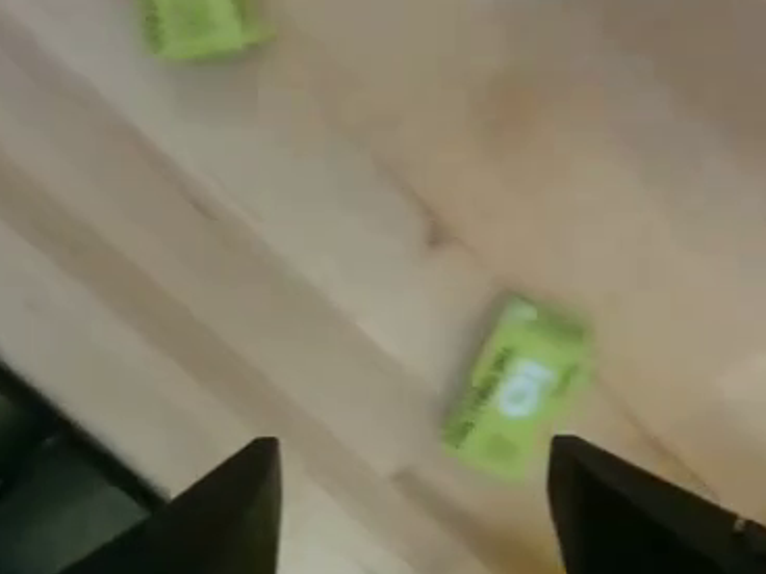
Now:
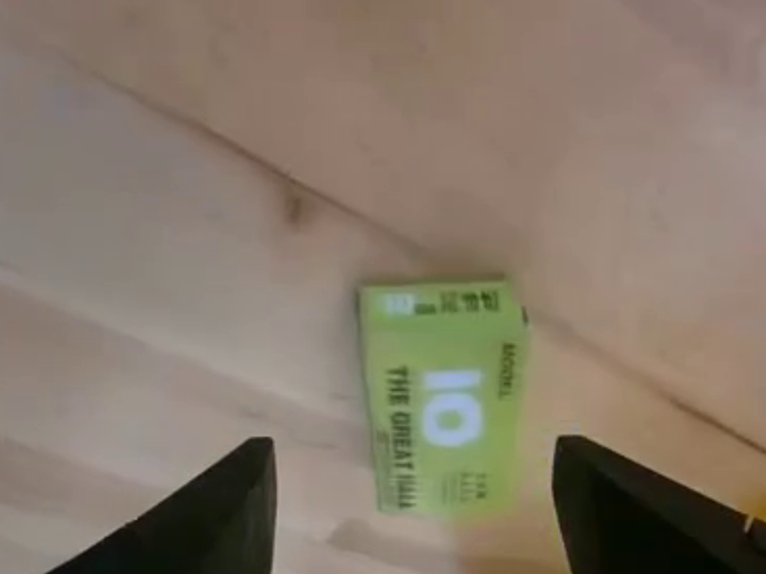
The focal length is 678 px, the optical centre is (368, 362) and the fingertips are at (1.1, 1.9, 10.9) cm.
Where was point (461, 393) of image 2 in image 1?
[534, 381]
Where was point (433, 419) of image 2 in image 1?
[509, 391]
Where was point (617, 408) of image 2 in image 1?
[610, 429]
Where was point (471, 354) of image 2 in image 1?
[552, 360]
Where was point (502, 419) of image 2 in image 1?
[547, 409]
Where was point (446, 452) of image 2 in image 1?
[503, 417]
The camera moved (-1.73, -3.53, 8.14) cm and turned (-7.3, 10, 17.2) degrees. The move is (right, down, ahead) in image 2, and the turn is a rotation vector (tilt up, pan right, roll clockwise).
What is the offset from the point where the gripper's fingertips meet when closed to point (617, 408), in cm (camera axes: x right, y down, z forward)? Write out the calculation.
Same point in image 1: (610, 429)
Lens distortion: small
Corrected for the turn = (610, 429) rotated by (7.3, -10, -17.2) degrees = (481, 288)
Parallax in x = 481 - 617 = -136 px
Pixels from centre = 481 - 368 = 113 px
Depth = (focal length × move right - pixels from centre × move ahead) / parallax = (678 × (-1.73) - 113 × 8.14) / (-136) = (-1172.94 - 919.82) / (-136) = -2092.76 / (-136) = 15.4 cm
Right of the camera = (x - centre x) × depth / focal length = (617 - 368) × 15.4 / 678 = 5.7 cm
Down from the camera = (y - centre y) × depth / focal length = (408 - 362) × 15.4 / 678 = 1.0 cm
From the fingertips = (right, down, depth) - fingertips = (5.7, 1.0, 15.4) - (1.1, 1.9, 10.9) = (4.6, -0.9, 4.5) cm
Would the fingertips close on that exact spot? no
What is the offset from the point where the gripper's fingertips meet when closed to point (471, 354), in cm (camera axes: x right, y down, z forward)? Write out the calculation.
Same point in image 1: (552, 360)
Lens distortion: small
Corrected for the turn = (552, 360) rotated by (7.3, -10, -17.2) degrees = (411, 239)
Parallax in y = 239 - 354 = -115 px
Pixels from centre = 239 - 362 = -123 px
Depth = (focal length × move down - pixels from centre × move ahead) / parallax = (678 × (-3.53) - (-123) × 8.14) / (-115) = (-2393.34 - (-1001.22)) / (-115) = -1392.12 / (-115) = 12.1 cm
Right of the camera = (x - centre x) × depth / focal length = (471 - 368) × 12.1 / 678 = 1.8 cm
Down from the camera = (y - centre y) × depth / focal length = (354 - 362) × 12.1 / 678 = -0.1 cm
From the fingertips = (right, down, depth) - fingertips = (1.8, -0.1, 12.1) - (1.1, 1.9, 10.9) = (0.7, -2.0, 1.2) cm
Would the fingertips close on that exact spot? no
